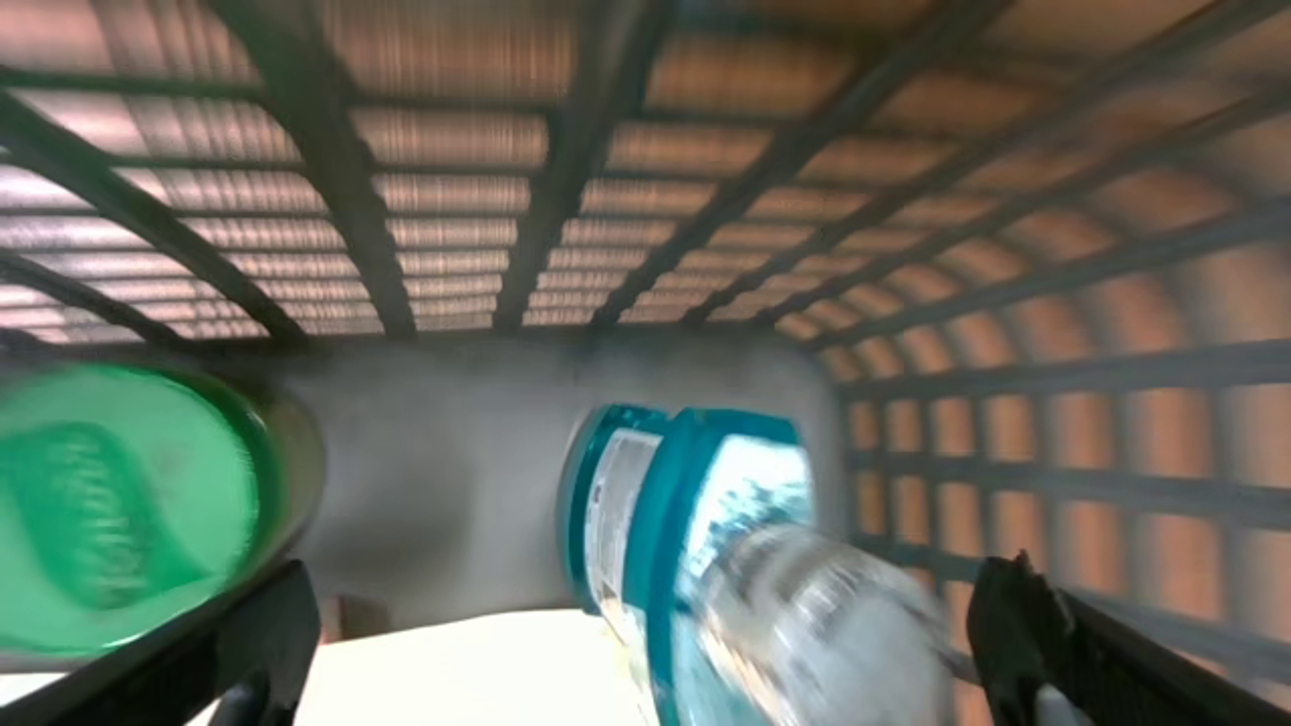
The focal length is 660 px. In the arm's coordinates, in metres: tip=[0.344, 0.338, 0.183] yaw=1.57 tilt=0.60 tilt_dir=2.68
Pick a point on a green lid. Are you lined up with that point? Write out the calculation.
Green lid: pixel (128, 456)
Where the gripper would land if lowered vertically: (518, 480)
Error right in the picture ≈ -0.097 m
Error up in the picture ≈ 0.015 m
Picture right, in the arm's axes = (cos(yaw), sin(yaw)) = (cos(1.57), sin(1.57)) = (0.001, 1.000)
Picture up, in the arm's axes = (-sin(yaw), cos(yaw)) = (-1.000, 0.001)
Move = error right × picture right + error up × picture up = -0.097 × (0.001, 1.000) + 0.015 × (-1.000, 0.001) = (-0.015, -0.097) m
Target = tip + move = (0.344, 0.338) + (-0.015, -0.097) = (0.329, 0.241) m
Distance to move = √((-0.015)² + (-0.097)²) = 0.098 m
Lined up (within 0.02 m)? 0.098 ≥ 0.02, so no
